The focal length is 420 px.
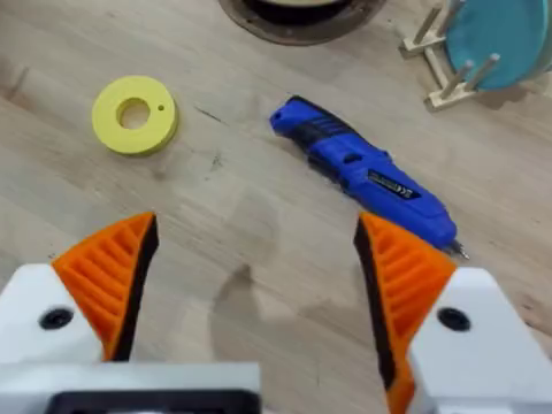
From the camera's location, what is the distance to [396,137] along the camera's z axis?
448 mm

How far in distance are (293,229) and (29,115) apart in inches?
12.44

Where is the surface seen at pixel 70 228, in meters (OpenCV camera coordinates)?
(-0.211, 0.022, 0.418)

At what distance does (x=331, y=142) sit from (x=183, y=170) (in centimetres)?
15.5

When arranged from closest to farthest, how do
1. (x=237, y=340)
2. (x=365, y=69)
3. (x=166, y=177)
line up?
(x=237, y=340) → (x=166, y=177) → (x=365, y=69)

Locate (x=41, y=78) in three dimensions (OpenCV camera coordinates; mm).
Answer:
(-264, -145, 455)

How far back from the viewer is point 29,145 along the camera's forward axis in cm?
43.7

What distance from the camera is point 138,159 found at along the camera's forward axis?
0.44 m

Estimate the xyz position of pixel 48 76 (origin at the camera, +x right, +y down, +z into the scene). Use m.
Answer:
(-0.257, -0.148, 0.456)

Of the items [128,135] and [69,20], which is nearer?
[128,135]

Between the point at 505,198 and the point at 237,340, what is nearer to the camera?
the point at 237,340

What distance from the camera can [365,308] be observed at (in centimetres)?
40.8

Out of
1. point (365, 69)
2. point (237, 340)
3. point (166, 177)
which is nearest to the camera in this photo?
point (237, 340)

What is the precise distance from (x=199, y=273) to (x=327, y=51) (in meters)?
0.28

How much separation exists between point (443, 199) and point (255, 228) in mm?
189

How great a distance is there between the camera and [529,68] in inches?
14.92

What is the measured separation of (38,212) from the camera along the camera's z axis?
0.42m

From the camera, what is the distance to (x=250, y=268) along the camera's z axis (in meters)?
0.41

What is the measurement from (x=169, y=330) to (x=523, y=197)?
0.37 m

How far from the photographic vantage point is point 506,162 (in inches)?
17.50

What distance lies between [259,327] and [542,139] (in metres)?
0.34

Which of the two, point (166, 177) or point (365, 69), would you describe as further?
point (365, 69)

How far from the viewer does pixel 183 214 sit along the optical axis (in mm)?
424
